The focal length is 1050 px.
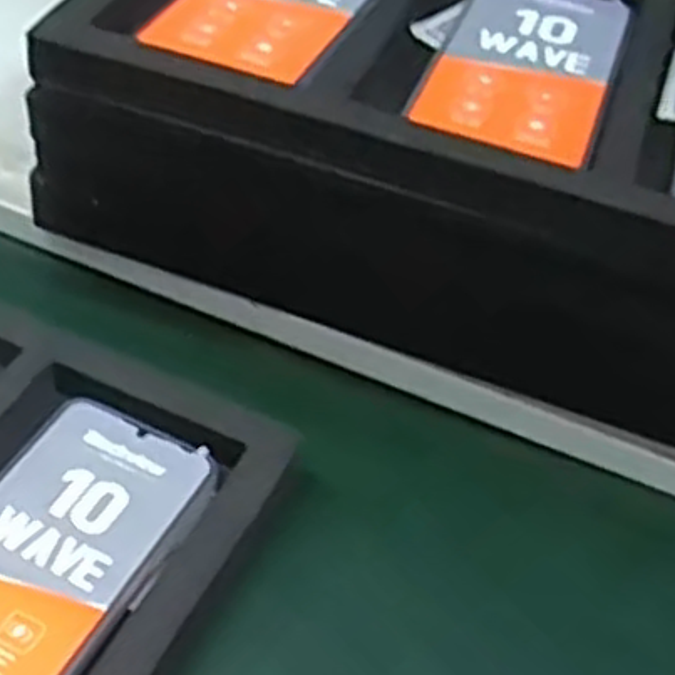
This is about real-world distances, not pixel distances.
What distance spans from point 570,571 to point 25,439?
0.798 ft

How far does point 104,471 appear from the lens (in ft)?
1.444

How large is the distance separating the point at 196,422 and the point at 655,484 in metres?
0.213

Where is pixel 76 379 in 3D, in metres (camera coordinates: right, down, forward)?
(-0.118, 0.019, 0.471)

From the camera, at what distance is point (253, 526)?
428mm

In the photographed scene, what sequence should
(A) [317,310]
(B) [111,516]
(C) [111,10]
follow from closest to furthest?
(B) [111,516] < (C) [111,10] < (A) [317,310]

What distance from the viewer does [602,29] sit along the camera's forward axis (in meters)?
0.536

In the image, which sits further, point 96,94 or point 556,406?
point 556,406

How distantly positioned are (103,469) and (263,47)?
197mm

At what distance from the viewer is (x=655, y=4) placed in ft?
1.797

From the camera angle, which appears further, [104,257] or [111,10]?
[104,257]

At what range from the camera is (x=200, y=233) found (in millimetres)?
512

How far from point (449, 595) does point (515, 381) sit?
11.5cm

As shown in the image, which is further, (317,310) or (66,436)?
(317,310)

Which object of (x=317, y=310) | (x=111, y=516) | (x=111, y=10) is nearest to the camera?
(x=111, y=516)

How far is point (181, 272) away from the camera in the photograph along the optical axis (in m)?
0.536

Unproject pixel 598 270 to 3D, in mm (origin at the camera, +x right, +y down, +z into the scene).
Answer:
(104, -26, 438)

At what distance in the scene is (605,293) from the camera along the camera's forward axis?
0.449 meters

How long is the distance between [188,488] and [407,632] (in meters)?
0.109

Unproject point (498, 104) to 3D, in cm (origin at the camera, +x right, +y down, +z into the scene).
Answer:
(6.8, -9.8, 47.2)

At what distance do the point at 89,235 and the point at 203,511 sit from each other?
0.181 metres

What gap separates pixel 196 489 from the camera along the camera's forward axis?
1.433ft

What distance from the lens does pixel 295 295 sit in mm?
526
